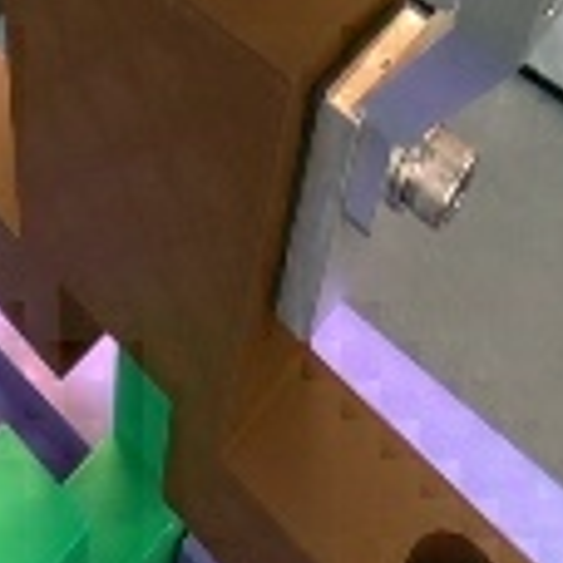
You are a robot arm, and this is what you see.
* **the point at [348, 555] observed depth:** 0.156 meters
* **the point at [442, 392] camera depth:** 0.282 meters
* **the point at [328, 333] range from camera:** 0.285 meters
